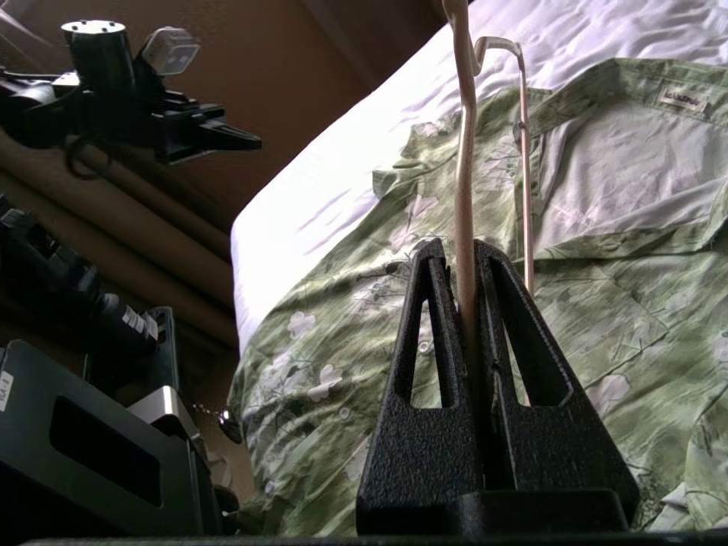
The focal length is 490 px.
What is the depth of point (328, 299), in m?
0.616
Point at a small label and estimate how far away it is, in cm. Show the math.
Pixel: (679, 97)
Opposite edges: (660, 92), (706, 105)
Apparent size = √((706 − 660)² + (105 − 92)²) = 48 px
True size ≈ 4.7 cm
Depth = focal length × true size ÷ apparent size = 490 × 4.7 ÷ 48 = 48.0 cm
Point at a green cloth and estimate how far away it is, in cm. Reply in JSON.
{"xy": [722, 258], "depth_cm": 37.4}
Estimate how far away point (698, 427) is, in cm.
31.6
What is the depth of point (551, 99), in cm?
54.4
